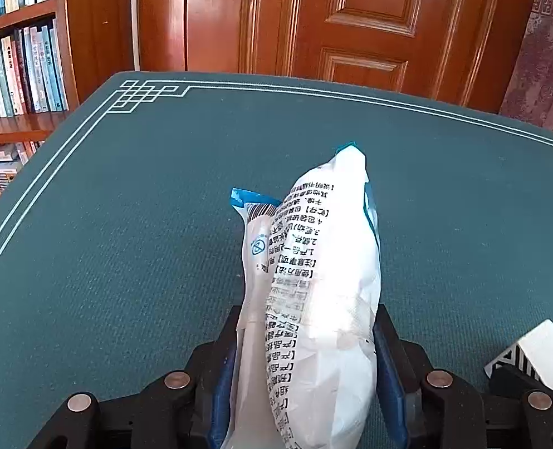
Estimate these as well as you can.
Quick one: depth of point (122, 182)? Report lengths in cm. It's 22.0 centimetres away.
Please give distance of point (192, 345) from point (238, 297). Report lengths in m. Around 0.033 metres.
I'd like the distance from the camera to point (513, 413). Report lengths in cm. I'd estimate 6.1 centimetres.
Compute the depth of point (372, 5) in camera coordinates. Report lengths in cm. Close to 56.6 centimetres.
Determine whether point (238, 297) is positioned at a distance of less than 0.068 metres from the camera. no
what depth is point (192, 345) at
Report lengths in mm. Looks like 146 millimetres.
